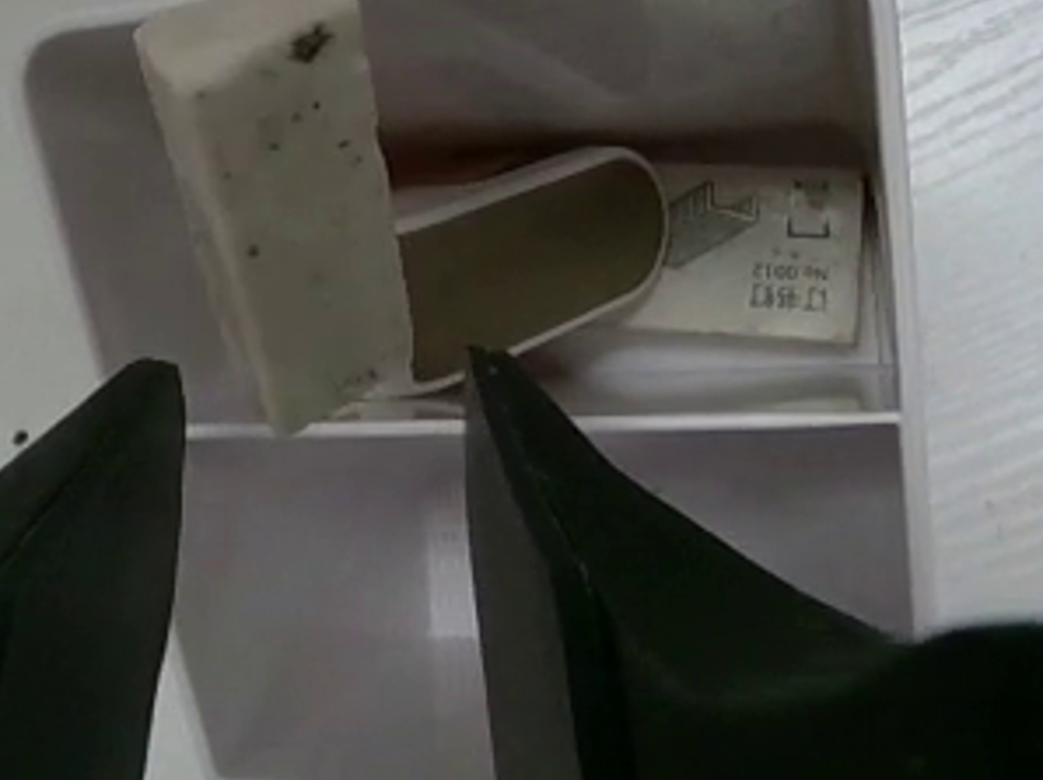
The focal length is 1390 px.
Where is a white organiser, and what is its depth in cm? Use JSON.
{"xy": [726, 40], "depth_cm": 17.3}
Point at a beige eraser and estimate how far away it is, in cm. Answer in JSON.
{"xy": [260, 75], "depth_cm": 12.2}
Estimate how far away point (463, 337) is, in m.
0.220
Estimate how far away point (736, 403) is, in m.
0.254
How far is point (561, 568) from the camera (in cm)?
8.7
